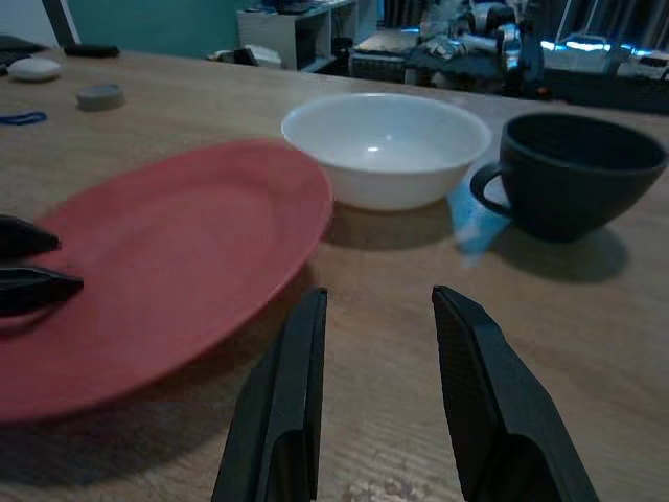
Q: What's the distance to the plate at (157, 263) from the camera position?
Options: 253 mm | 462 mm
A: 253 mm
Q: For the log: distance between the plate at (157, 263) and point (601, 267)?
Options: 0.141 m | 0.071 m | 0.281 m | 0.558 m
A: 0.281 m
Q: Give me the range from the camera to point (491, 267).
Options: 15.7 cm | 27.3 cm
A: 27.3 cm
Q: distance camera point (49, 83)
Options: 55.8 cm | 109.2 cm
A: 55.8 cm
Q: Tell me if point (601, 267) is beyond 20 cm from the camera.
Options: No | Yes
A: Yes
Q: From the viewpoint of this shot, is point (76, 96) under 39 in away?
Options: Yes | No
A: Yes
